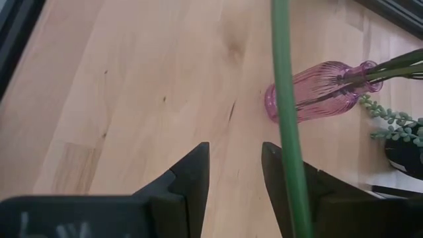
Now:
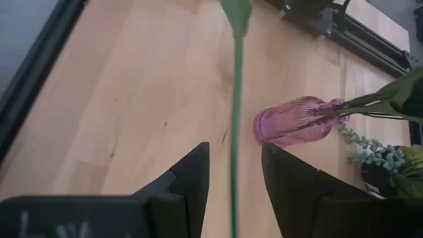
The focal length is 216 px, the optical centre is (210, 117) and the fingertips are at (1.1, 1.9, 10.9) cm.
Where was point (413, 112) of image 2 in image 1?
out of view
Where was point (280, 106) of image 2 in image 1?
[296, 75]
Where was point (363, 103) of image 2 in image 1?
[408, 62]
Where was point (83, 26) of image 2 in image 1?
out of view
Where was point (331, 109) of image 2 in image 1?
[361, 74]
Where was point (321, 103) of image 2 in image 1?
[347, 68]
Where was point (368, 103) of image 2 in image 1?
[415, 62]
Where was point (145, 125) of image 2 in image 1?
[141, 102]
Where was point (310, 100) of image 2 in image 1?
[334, 65]
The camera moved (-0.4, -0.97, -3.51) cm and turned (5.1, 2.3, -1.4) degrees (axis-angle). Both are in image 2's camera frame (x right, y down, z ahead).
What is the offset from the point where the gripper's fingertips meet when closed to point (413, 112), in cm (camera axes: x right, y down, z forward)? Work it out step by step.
Same point in image 1: out of view, so can't triangulate
Depth by eye ≈ 17.7 cm
Right of the camera ≈ 16.8 cm
Down from the camera ≈ -0.4 cm
From the fingertips = (right, down, depth) − fingertips = (16.8, -0.4, 17.7) − (1.1, 1.9, 10.9) = (15.7, -2.3, 6.8) cm
If I closed now, would that point be between the fingertips? no
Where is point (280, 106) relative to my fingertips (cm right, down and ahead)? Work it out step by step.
Same point in image 1: (296, 75)
Lens distortion: small
Corrected for the turn = (296, 75) rotated by (-5.1, -2.3, 1.4) degrees = (286, 97)
Disparity in y = 97 − 106 = -9 px, too small to triangulate
Depth by eye ≈ 30.8 cm
Right of the camera = (x − centre x) × depth / focal length = (280 − 210) × 30.8 / 216 = 10.0 cm
Down from the camera = (y − centre y) × depth / focal length = (106 − 117) × 30.8 / 216 = -1.6 cm
From the fingertips = (right, down, depth) − fingertips = (10.0, -1.6, 30.8) − (1.1, 1.9, 10.9) = (8.9, -3.5, 19.9) cm
If I closed now, would that point be between the fingertips? no
